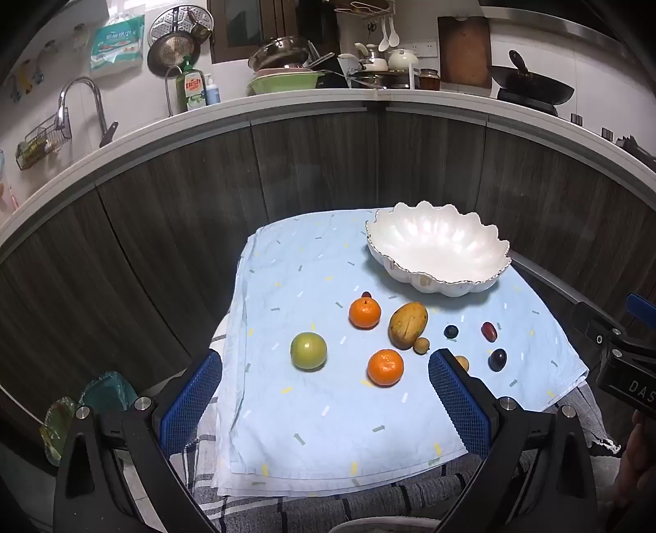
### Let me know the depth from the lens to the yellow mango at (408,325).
~321 mm

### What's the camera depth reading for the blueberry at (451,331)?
~324 mm

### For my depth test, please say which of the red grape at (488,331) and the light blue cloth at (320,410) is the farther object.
the red grape

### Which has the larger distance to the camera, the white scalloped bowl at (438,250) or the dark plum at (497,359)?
the white scalloped bowl

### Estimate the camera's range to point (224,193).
~563 mm

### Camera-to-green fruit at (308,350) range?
~293 mm

